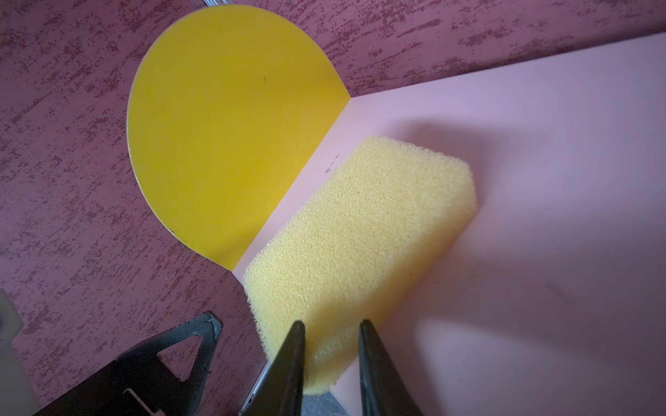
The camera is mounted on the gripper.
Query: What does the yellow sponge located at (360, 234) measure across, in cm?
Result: About 6.6 cm
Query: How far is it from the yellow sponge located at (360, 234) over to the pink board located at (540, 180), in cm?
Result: About 8.1 cm
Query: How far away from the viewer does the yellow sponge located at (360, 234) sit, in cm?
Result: About 10.4 cm
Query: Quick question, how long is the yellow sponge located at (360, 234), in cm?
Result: About 10.9 cm
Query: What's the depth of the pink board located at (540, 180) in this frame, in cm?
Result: About 10.1 cm
